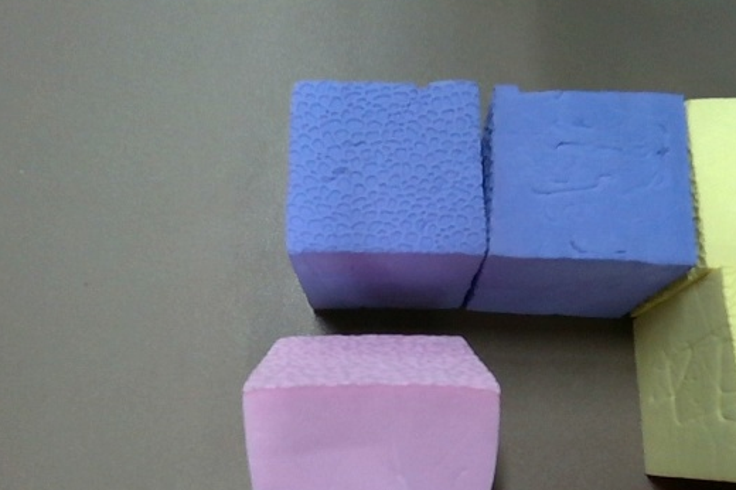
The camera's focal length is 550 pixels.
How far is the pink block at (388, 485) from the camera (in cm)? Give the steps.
True span: about 5.5 cm
Opposite edges: (254, 485), (490, 485)
Apparent span = 490 - 254 = 236 px
Distance from the camera = focal length * true span / apparent span = 550 * 5.5 / 236 = 12.8 cm
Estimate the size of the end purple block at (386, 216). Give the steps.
True span: about 7.7 cm
Opposite edges: (386, 84), (386, 306)
Apparent span = 306 - 84 = 222 px
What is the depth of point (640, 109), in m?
0.17
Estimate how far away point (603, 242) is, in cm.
16.1
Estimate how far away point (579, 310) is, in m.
0.21
